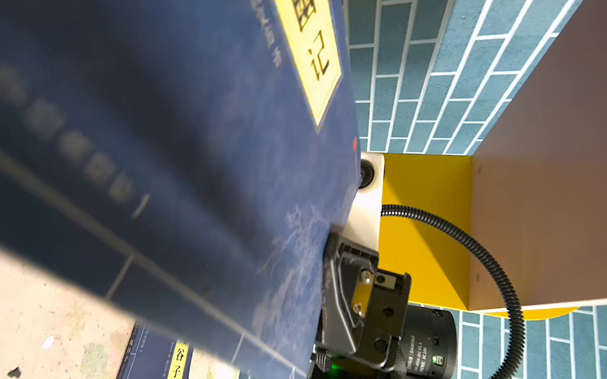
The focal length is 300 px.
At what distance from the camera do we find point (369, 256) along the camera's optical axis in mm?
167

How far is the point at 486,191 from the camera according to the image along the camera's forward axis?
15.05 inches

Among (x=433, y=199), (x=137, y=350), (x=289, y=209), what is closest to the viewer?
(x=289, y=209)

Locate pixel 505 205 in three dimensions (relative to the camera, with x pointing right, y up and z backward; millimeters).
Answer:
(202, -18, -329)

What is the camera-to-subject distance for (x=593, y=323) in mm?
673

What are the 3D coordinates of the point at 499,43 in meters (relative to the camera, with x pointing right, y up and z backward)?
(0.252, 0.174, -0.444)

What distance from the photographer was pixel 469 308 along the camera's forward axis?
38.2 cm

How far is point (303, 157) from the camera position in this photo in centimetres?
11.3

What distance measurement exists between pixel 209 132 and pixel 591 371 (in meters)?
0.913

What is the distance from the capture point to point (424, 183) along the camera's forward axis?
1.463 feet

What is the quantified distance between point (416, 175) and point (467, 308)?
0.577ft

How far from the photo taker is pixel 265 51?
81 mm

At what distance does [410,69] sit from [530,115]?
0.228 m

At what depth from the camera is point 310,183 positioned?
4.81 inches

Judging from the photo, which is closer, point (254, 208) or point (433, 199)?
point (254, 208)

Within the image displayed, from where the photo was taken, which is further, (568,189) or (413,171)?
(413,171)

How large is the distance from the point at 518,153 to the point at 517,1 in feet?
0.612
